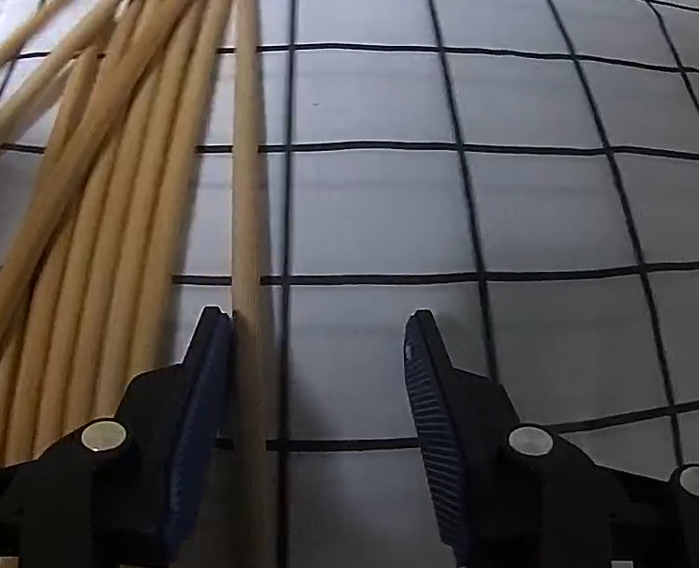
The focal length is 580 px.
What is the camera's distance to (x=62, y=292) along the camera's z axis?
12.7 cm

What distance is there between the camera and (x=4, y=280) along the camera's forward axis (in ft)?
0.410

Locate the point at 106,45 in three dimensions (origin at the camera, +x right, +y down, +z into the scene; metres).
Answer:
(-0.079, -0.076, 0.164)

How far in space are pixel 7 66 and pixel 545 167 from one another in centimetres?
17.6

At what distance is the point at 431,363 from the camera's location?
100mm

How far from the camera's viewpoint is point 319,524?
0.115 meters

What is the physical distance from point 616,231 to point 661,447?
0.199 feet

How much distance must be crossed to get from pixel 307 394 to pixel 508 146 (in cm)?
8.9

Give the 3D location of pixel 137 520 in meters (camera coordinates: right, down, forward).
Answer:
(-0.026, 0.031, 0.065)

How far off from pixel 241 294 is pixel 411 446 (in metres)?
0.052

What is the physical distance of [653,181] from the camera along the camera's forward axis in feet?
0.514

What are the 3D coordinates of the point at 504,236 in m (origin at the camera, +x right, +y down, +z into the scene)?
(0.040, -0.012, 0.146)

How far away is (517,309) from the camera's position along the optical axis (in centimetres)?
13.8

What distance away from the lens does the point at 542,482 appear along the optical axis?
0.071 meters

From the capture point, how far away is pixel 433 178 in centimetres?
15.2

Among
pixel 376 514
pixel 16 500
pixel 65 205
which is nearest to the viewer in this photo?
pixel 16 500

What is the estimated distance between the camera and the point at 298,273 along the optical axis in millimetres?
138

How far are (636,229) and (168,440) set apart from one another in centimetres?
13.4

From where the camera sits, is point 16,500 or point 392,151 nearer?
point 16,500

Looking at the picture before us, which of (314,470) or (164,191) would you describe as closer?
(314,470)

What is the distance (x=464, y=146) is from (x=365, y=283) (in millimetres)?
51

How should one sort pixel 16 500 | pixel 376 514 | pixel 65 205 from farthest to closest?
pixel 65 205, pixel 376 514, pixel 16 500
